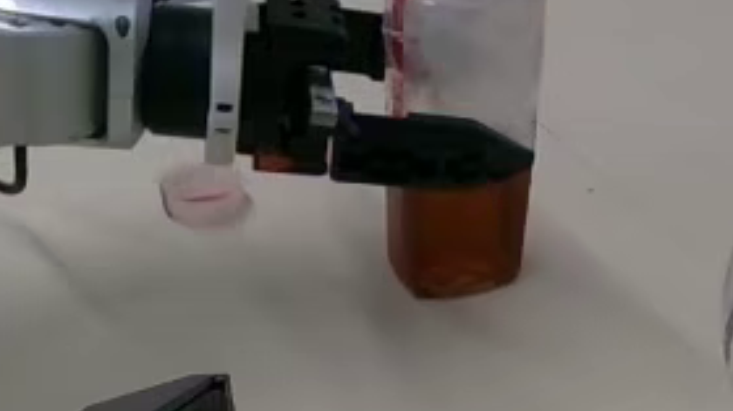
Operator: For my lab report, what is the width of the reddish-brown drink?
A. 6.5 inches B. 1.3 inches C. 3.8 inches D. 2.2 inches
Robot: D
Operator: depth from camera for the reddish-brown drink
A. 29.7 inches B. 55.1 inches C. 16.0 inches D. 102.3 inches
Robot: C
